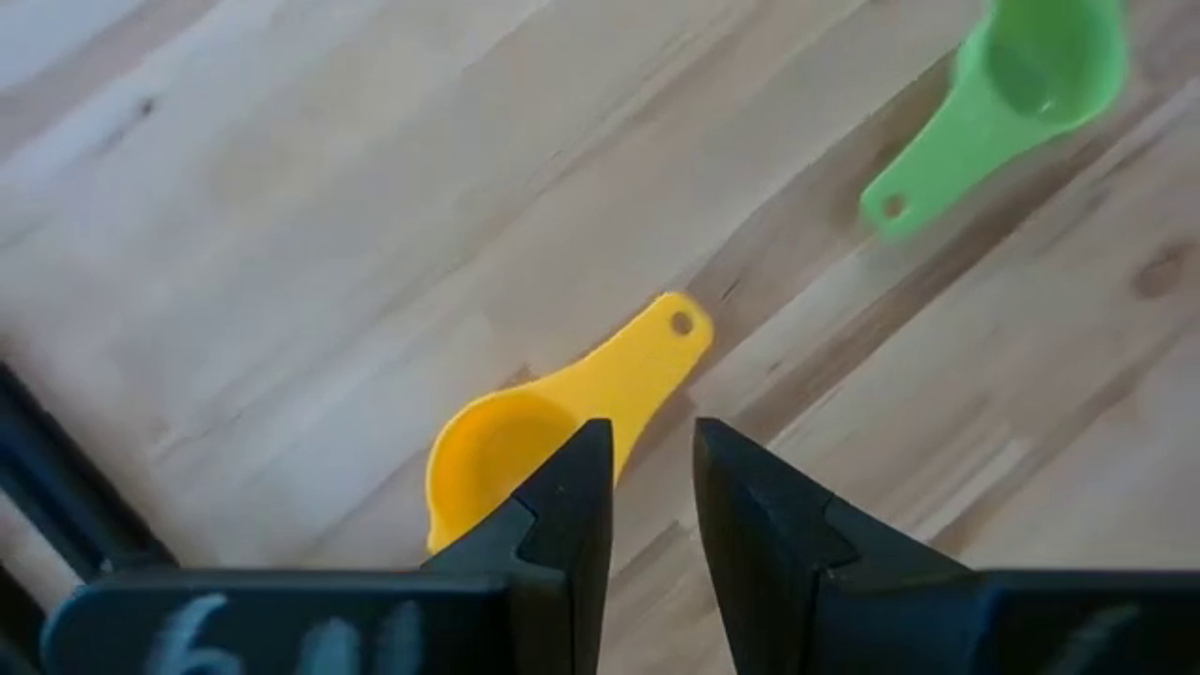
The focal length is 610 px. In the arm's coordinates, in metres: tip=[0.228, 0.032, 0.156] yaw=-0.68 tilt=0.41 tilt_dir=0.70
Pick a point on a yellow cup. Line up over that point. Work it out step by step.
Yellow cup: at (546, 422)
Where the gripper would land: (604, 407)
Gap right in the picture ≈ -0.023 m
Gap up in the picture ≈ -0.007 m
Picture right, in the arm's axes = (cos(yaw), sin(yaw)) = (cos(-0.68), sin(-0.68)) = (0.778, -0.629)
Picture up, in the arm's axes = (-sin(yaw), cos(yaw)) = (0.629, 0.778)
Move = gap right × picture right + gap up × picture up = -0.023 × (0.778, -0.629) + (-0.007) × (0.629, 0.778) = (-0.022, 0.009) m
New position = tip + move = (0.228, 0.032) + (-0.022, 0.009) = (0.206, 0.041) m
Distance to move = √((-0.022)² + 0.009²) = 0.024 m
Lined up before the move (within 0.02 m)? 0.024 ≥ 0.02, so no
